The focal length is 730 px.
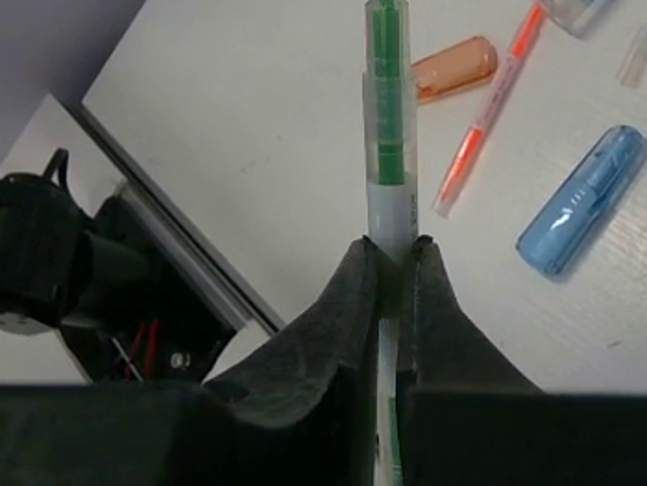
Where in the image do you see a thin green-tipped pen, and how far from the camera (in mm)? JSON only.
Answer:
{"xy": [387, 98], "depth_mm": 132}

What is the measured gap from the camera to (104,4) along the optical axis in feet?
2.36

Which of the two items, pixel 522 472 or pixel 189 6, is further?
pixel 189 6

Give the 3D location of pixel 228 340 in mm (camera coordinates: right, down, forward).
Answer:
(-59, 61, 481)

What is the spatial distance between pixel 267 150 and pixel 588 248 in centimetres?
25.4

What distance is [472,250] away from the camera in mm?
389

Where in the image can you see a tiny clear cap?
(634,56)

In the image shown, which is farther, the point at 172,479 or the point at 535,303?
the point at 535,303

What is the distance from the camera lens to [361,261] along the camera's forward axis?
0.13 m

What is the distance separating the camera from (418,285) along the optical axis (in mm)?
117

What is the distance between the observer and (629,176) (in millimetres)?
341

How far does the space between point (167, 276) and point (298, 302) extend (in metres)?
0.12

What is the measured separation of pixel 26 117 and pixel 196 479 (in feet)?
2.51

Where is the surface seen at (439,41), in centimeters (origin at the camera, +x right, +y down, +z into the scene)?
(7.3, -12.7, 44.5)

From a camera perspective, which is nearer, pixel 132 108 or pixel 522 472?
pixel 522 472

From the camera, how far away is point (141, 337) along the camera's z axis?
0.53 meters

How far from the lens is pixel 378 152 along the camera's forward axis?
0.14 meters

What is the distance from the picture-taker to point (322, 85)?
1.650 feet

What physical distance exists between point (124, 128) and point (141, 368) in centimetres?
23.1
